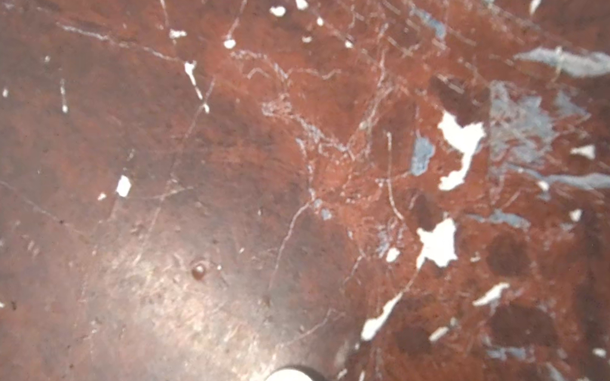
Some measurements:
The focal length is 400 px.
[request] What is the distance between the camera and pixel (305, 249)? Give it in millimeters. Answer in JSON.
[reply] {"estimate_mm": 101}
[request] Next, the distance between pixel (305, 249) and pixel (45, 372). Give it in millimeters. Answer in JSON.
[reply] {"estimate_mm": 80}
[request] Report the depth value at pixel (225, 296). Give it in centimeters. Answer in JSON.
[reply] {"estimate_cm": 10.5}
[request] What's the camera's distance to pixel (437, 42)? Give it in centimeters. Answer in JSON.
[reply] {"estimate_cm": 9.8}
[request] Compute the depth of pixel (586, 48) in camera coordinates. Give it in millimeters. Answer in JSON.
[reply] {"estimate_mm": 91}
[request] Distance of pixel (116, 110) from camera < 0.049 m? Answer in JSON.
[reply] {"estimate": false}
